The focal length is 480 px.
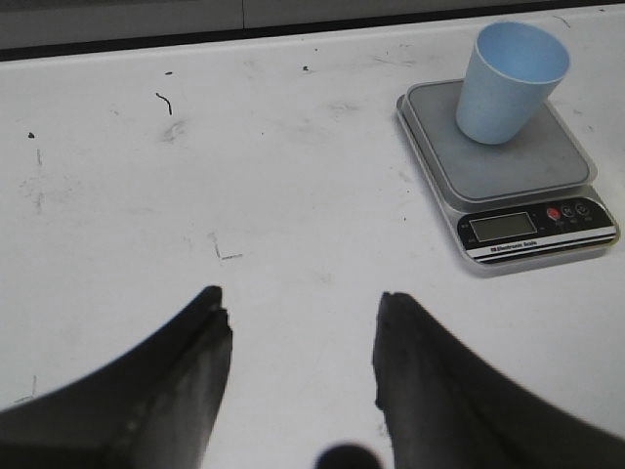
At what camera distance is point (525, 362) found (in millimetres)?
362

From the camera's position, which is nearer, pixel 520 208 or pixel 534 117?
pixel 520 208

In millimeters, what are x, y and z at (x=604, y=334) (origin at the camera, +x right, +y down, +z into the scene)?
(229, 96, 379)

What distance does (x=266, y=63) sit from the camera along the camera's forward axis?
0.53m

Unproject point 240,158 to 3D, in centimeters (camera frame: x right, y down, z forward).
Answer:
(-6.9, -5.1, 45.2)

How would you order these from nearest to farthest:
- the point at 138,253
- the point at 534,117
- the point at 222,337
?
the point at 222,337 < the point at 138,253 < the point at 534,117

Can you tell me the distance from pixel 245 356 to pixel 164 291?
0.08 m

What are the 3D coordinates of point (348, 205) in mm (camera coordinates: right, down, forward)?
(31, -6, 431)

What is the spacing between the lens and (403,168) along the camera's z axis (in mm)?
460

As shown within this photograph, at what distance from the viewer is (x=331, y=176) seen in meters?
0.45

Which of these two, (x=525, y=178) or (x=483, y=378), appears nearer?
(x=483, y=378)

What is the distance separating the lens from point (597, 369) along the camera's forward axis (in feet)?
1.19

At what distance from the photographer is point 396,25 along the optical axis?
0.59 metres

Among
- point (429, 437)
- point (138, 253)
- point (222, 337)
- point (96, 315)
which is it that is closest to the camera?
point (429, 437)

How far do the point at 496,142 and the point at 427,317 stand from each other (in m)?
0.36

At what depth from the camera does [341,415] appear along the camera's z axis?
33.1 centimetres

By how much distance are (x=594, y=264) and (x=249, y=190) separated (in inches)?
12.09

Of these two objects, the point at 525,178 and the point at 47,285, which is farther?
the point at 525,178

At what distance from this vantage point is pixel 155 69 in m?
0.51

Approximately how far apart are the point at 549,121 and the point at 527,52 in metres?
0.09

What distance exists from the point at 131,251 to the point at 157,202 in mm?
50

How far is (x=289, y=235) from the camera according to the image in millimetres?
408

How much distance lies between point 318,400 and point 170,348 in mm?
271
